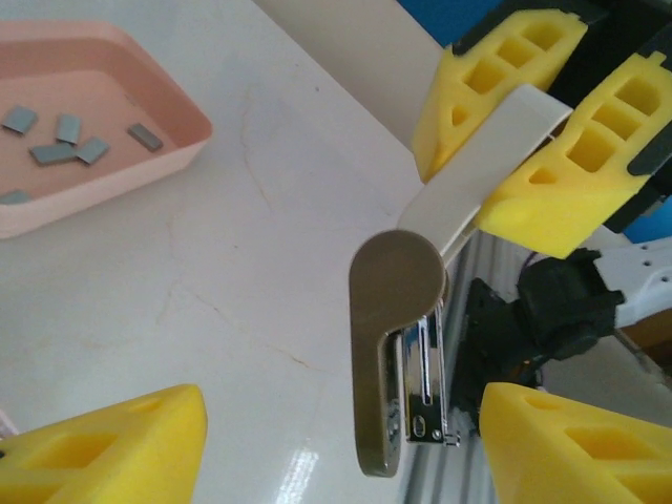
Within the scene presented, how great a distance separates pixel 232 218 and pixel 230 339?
4.37 inches

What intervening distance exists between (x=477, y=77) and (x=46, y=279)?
0.848ft

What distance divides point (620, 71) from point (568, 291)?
302 millimetres

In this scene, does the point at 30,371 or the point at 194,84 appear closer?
the point at 30,371

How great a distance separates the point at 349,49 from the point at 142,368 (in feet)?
1.89

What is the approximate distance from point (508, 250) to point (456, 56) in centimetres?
60.0

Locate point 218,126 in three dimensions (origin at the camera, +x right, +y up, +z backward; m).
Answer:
(-0.118, 0.125, -0.411)

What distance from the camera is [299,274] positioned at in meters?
0.37

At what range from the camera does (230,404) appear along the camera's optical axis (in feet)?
0.89

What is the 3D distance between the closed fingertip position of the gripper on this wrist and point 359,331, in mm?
22

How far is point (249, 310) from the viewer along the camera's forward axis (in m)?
0.32

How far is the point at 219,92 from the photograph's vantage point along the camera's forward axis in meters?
0.44

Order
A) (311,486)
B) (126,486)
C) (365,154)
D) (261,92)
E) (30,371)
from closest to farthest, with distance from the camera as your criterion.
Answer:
(126,486)
(30,371)
(311,486)
(261,92)
(365,154)

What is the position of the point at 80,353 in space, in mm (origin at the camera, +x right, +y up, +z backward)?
(-148, -59, -236)

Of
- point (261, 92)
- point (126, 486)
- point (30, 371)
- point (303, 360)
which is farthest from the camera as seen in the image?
point (261, 92)

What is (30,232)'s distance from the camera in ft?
0.84

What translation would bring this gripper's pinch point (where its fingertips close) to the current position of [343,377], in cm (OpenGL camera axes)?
(0.4, -6.8, -24.4)

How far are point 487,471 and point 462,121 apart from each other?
1.208 ft

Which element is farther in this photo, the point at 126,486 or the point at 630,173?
the point at 630,173

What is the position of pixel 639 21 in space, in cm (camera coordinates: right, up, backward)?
(9.2, 7.0, -12.5)

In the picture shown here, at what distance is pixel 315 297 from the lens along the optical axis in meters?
0.36

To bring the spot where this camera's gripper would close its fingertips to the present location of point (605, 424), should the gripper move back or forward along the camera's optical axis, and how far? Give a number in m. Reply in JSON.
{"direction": "back", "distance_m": 0.023}

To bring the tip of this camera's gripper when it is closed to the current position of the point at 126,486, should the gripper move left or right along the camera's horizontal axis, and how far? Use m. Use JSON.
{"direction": "left", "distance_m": 0.033}

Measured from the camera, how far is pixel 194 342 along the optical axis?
279 millimetres

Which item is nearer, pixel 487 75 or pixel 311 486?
pixel 487 75

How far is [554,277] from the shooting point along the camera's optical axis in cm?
38.2

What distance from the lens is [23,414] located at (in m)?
0.21
